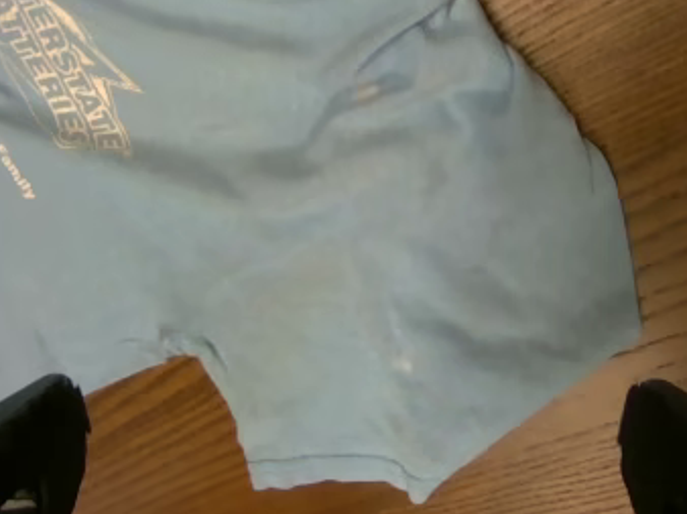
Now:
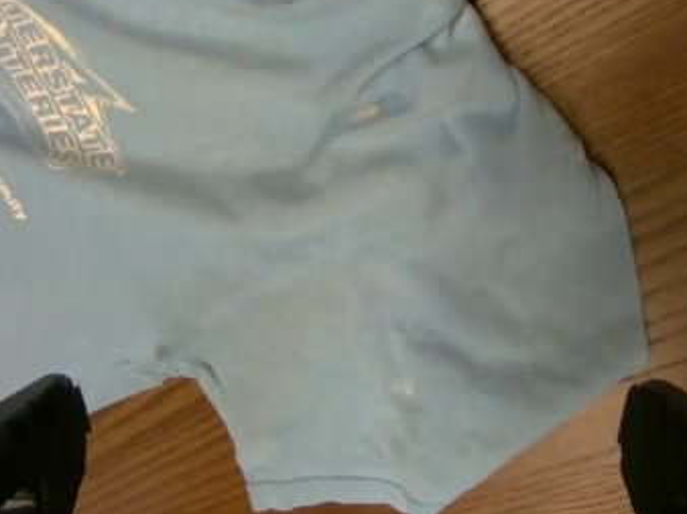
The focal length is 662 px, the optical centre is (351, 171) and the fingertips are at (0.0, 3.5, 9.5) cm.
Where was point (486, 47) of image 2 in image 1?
[483, 27]
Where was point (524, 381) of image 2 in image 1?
[519, 357]
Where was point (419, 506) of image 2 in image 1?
[417, 483]
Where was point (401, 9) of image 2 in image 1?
out of view
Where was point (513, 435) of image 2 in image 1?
[509, 410]
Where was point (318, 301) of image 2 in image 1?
[318, 279]
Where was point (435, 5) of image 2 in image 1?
out of view
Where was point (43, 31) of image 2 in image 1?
[53, 14]
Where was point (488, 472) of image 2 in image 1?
[485, 447]
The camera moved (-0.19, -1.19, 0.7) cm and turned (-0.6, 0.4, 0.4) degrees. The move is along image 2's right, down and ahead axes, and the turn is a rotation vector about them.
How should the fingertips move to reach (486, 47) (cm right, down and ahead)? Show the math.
Same point in image 1: (483, 27)
Lens distortion: small
With the camera's turn undone = (483, 27) rotated by (0.6, -0.4, -0.4) degrees = (477, 19)
Shift in y = 19 - 47 = -28 px
Pixels from centre = 19 - 171 = -152 px
Depth = (focal length * move down - pixels from centre * move ahead) / shift = (662 * (-1.19) - (-152) * 0.7) / (-28) = (-787.78 - (-106.4)) / (-28) = -681.38 / (-28) = 24.3 cm
Right of the camera = (x - centre x) * depth / focal length = (486 - 351) * 24.3 / 662 = 5.0 cm
Down from the camera = (y - centre y) * depth / focal length = (47 - 171) * 24.3 / 662 = -4.6 cm
From the fingertips = (right, down, depth) - fingertips = (5.0, -4.6, 24.3) - (0.0, 3.5, 9.5) = (5.0, -8.1, 14.8) cm
Between the fingers? no
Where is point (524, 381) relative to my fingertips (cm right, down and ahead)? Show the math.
Same point in image 1: (519, 357)
Lens distortion: small
With the camera's turn undone = (519, 357) rotated by (0.6, -0.4, -0.4) degrees = (515, 348)
Shift in y = 348 - 381 = -33 px
Pixels from centre = 348 - 171 = 177 px
Depth = (focal length * move down - pixels from centre * move ahead) / shift = (662 * (-1.19) - 177 * 0.7) / (-33) = (-787.78 - 123.9) / (-33) = -911.68 / (-33) = 27.6 cm
Right of the camera = (x - centre x) * depth / focal length = (524 - 351) * 27.6 / 662 = 7.2 cm
Down from the camera = (y - centre y) * depth / focal length = (381 - 171) * 27.6 / 662 = 8.8 cm
From the fingertips = (right, down, depth) - fingertips = (7.2, 8.8, 27.6) - (0.0, 3.5, 9.5) = (7.2, 5.3, 18.1) cm
Between the fingers? no
